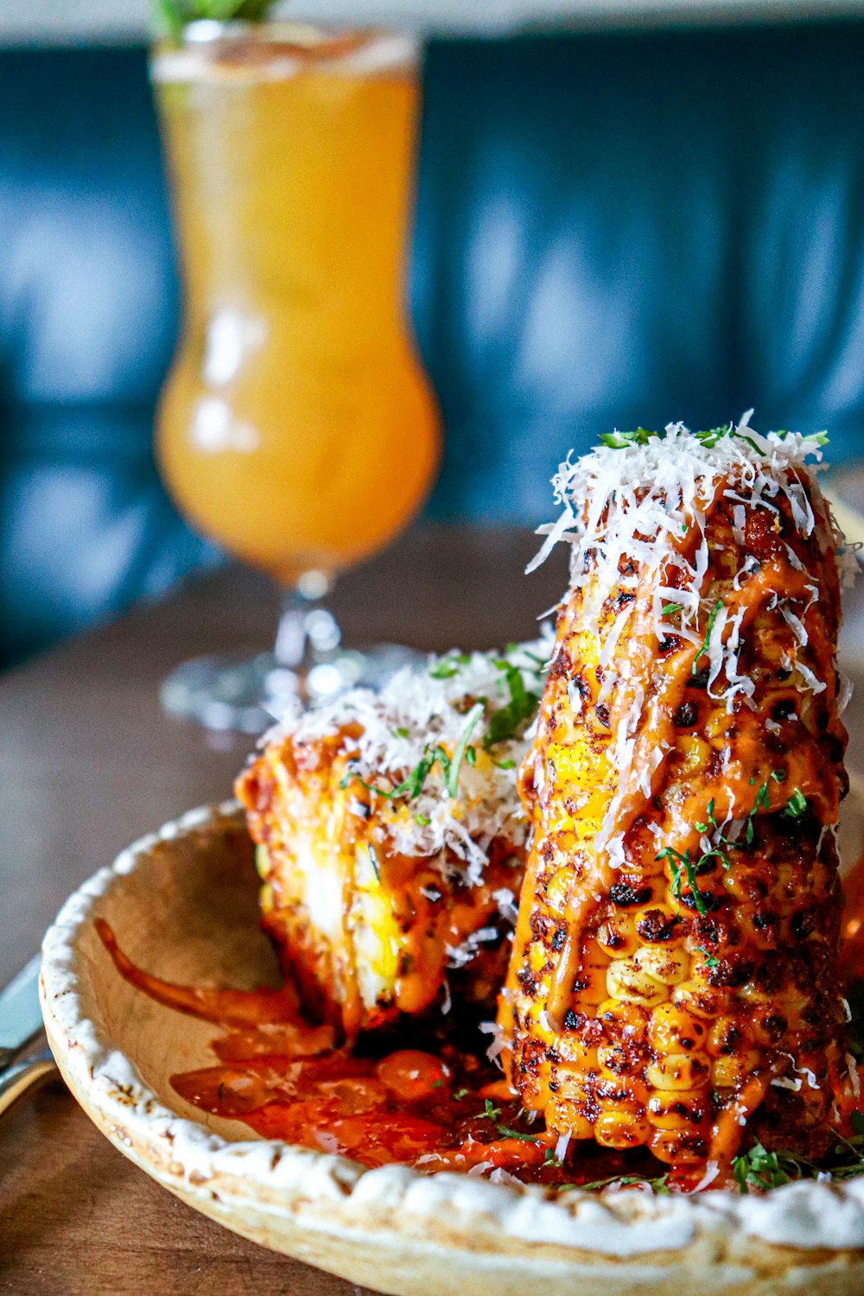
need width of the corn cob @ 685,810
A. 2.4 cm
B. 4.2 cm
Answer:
B
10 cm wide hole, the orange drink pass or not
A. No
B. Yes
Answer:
B
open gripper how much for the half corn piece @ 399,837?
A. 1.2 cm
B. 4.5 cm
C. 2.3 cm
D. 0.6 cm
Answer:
B
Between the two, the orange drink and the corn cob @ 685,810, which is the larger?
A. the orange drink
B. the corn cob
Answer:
A
